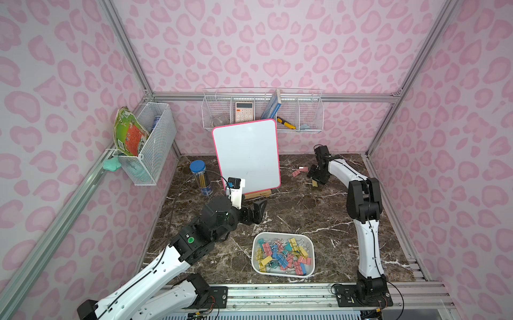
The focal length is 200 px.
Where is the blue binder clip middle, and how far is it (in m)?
(281, 260), 0.789 m
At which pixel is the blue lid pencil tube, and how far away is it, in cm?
(198, 167), 90.7 cm
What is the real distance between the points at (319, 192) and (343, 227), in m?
0.212
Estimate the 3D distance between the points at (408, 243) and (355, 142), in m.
0.597
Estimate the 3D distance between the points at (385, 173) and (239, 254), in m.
0.911
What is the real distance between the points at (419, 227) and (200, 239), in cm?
94.5
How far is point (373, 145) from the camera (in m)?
1.208
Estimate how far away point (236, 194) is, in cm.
59.4
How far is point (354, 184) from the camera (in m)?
0.631
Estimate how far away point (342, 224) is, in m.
0.938
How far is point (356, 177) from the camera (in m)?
0.672
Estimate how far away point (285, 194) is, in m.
1.047
